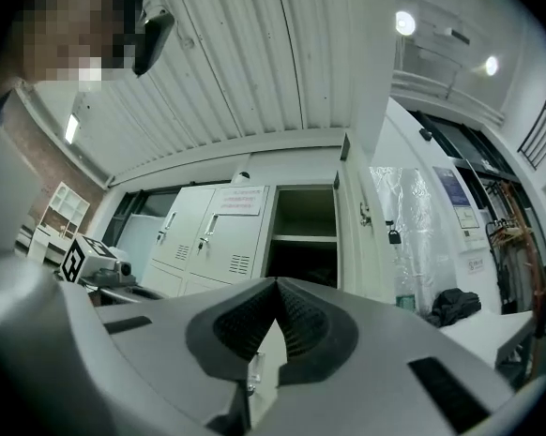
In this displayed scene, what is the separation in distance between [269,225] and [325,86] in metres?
1.312

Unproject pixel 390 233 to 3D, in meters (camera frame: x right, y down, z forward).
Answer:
(0.404, 0.060, 0.398)

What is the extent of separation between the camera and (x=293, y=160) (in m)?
1.316

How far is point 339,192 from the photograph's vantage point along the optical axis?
50.0cm

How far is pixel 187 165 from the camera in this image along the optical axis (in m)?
1.823

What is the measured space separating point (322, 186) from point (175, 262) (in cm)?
70.2

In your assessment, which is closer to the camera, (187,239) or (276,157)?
(187,239)

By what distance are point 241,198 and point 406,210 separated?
0.693m

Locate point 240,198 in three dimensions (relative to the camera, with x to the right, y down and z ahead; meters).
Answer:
(-0.144, -0.087, 0.618)

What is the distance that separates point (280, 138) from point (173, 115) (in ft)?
4.458

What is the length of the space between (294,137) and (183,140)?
152.2 cm

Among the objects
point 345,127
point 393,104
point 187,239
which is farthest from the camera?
point 393,104

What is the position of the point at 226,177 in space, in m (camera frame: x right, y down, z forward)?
(-0.611, -0.523, 1.767)

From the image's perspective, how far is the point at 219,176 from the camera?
178.5 cm

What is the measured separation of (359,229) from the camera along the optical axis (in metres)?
0.278

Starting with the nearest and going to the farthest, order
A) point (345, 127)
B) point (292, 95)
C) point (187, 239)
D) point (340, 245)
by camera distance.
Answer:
1. point (340, 245)
2. point (187, 239)
3. point (292, 95)
4. point (345, 127)

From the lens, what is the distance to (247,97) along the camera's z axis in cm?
109.5

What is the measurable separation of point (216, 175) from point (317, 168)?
1312 mm

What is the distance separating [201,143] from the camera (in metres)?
1.684

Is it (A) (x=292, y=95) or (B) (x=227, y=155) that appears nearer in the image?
(A) (x=292, y=95)

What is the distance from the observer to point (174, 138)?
1.599 meters

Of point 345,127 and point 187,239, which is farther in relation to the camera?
point 345,127

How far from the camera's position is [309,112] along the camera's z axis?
114.6 centimetres
